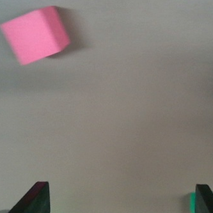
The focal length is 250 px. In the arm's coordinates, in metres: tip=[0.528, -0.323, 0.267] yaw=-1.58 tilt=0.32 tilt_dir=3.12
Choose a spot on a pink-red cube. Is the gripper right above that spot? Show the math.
Pink-red cube: pixel (34, 33)
Going straight down, the gripper lands at: (131, 75)
Gap right in the image ≈ -0.126 m
Gap up in the image ≈ 0.081 m
Image right, in the arm's axes = (cos(yaw), sin(yaw)) = (cos(-1.58), sin(-1.58)) = (-0.009, -1.000)
Image up, in the arm's axes = (-sin(yaw), cos(yaw)) = (1.000, -0.009)
Move = gap right × image right + gap up × image up = -0.126 × (-0.009, -1.000) + 0.081 × (1.000, -0.009) = (0.082, 0.125) m
Goal = tip + move = (0.528, -0.323) + (0.082, 0.125) = (0.610, -0.198) m
Length of the move = √(0.082² + 0.125²) = 0.149 m
Lined up (within 0.02 m)? 0.149 ≥ 0.02, so no
